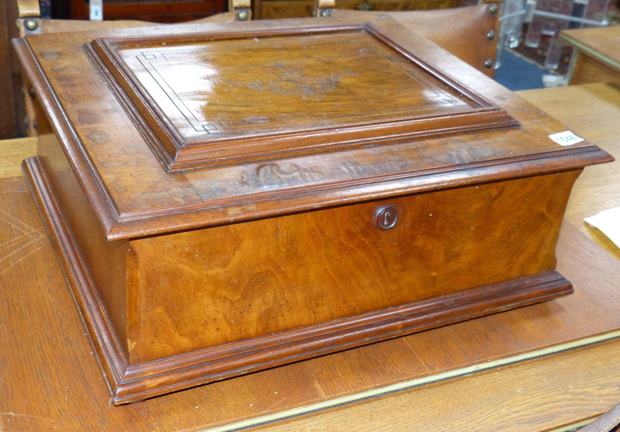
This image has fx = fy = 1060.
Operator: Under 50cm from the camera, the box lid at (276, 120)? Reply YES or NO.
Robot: NO
